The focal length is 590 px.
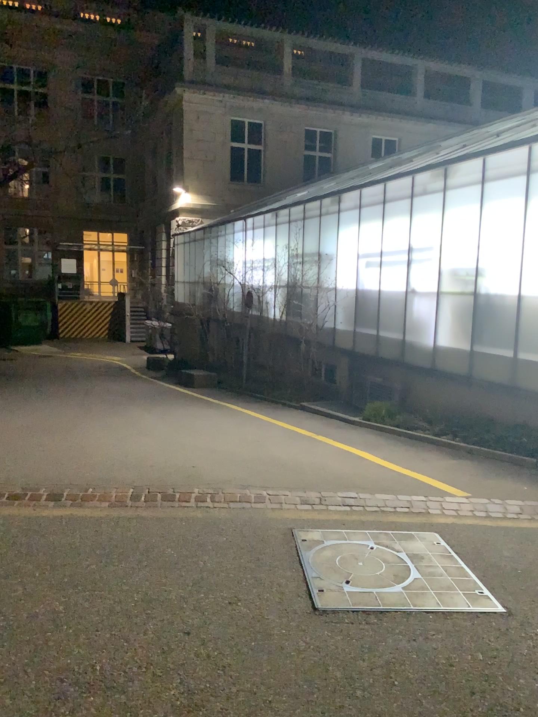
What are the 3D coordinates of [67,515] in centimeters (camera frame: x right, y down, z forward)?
(-147, 121, 436)

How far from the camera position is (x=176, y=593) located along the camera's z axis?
333cm

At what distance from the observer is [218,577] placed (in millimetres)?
3553

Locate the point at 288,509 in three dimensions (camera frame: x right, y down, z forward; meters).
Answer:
(0.16, 1.25, 4.67)

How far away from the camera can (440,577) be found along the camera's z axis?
365cm

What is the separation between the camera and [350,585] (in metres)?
3.50

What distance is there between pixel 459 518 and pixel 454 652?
5.88ft

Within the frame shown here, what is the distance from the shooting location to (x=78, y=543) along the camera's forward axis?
154 inches

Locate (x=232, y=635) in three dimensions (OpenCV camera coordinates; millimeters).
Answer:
(-175, 1415, 2949)

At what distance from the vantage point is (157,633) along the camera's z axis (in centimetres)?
294

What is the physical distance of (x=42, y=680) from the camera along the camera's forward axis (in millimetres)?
2547

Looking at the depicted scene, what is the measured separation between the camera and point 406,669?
2.76m

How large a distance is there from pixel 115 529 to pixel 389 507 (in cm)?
212

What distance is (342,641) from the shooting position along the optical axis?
9.66 ft
